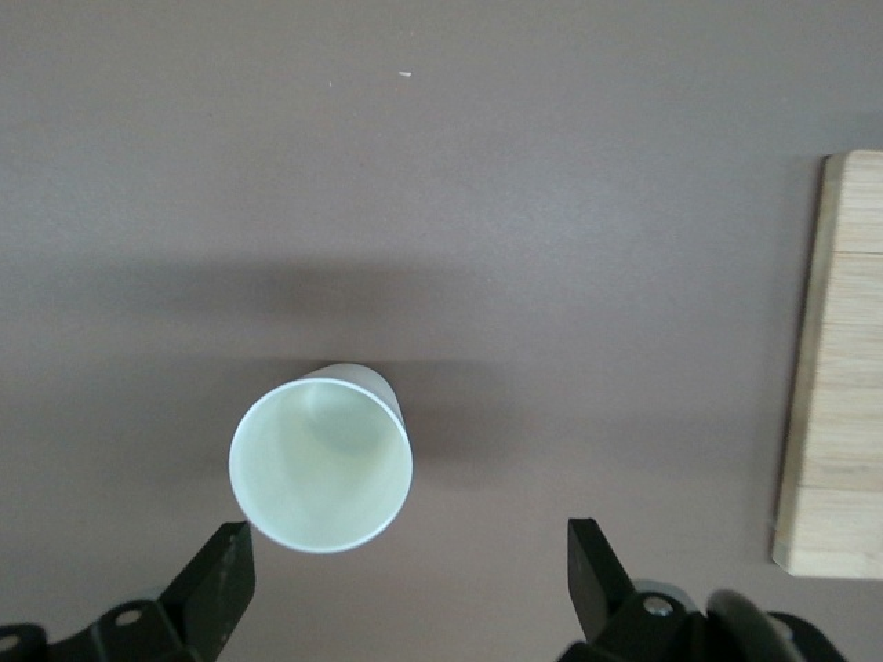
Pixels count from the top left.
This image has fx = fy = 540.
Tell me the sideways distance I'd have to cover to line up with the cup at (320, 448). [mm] Left: 55 millimetres.
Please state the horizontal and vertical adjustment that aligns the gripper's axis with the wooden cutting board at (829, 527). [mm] Right: 230 millimetres, then down: 66 millimetres.
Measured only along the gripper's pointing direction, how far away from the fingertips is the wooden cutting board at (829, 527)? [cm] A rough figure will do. About 13 centimetres.
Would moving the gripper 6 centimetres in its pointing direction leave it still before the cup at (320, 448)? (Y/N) Y.
